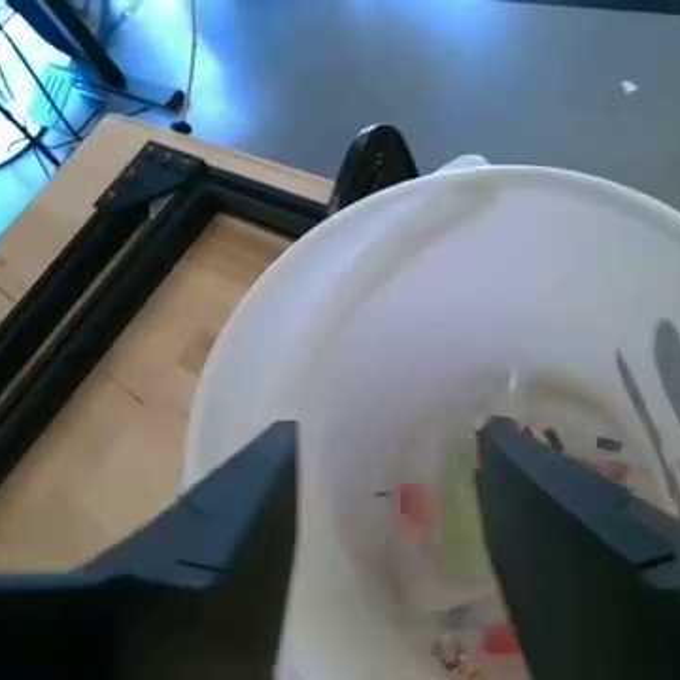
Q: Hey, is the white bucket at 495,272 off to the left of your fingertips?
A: no
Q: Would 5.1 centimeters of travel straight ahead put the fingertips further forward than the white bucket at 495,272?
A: no
